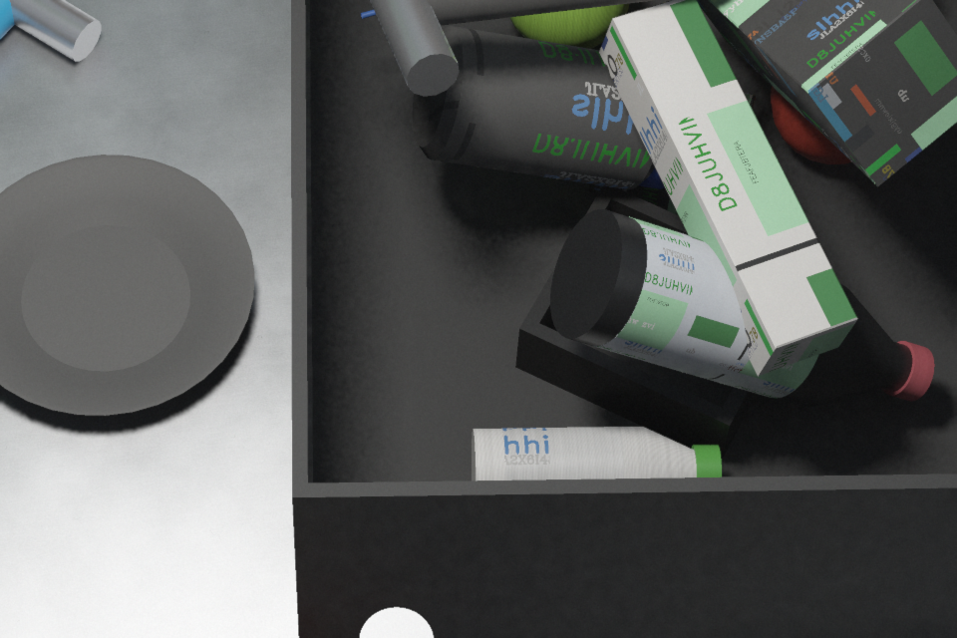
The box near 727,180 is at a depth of one hundred forty-two centimetres.
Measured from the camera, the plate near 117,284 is one hundred fifty-five centimetres away.
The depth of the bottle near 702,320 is one hundred forty-one centimetres.
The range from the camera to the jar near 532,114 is one hundred forty-eight centimetres.
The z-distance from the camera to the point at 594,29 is one hundred fifty-nine centimetres.
